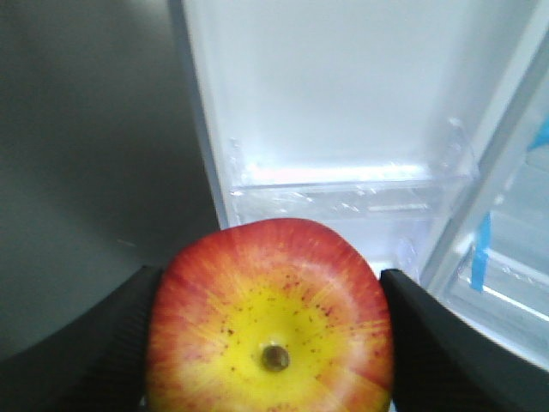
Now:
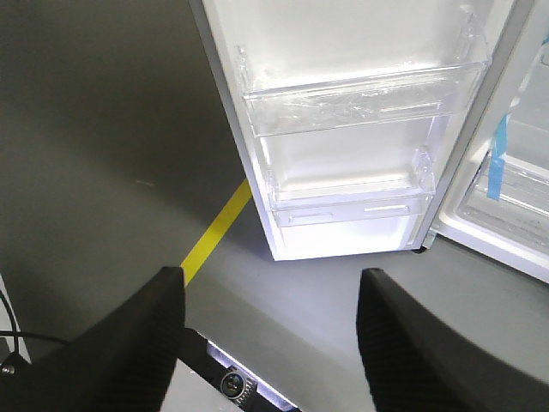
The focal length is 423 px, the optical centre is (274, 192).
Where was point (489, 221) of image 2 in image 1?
[472, 312]
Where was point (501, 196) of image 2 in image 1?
[484, 288]
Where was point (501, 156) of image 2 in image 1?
[485, 250]
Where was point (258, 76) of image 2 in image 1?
[248, 168]
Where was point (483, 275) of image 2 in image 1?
hidden
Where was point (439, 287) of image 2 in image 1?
hidden
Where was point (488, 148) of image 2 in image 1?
[472, 242]
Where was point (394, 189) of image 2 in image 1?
hidden
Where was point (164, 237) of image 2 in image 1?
hidden
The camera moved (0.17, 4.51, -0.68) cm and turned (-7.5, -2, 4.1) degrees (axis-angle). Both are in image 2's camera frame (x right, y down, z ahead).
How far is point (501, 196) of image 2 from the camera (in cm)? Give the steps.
Match in image 1: (484, 288)
Lens distortion: small
Without the rotation = (484, 288) rotated by (7.5, 2, -4.1) degrees = (503, 217)
Shift in y = 217 − 196 = 21 px
Pixels from centre = 217 − 192 = 25 px
Depth = (focal length × move down − pixels from centre × move ahead) ÷ shift = (423 × 4.51 − 25 × (-0.68)) ÷ 21 = (1907.73 − (-17)) ÷ 21 = 1924.73 ÷ 21 = 91.7 cm
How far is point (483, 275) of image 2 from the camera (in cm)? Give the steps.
Match in image 1: hidden, so can't triangulate
Depth ≈ 108.4 cm
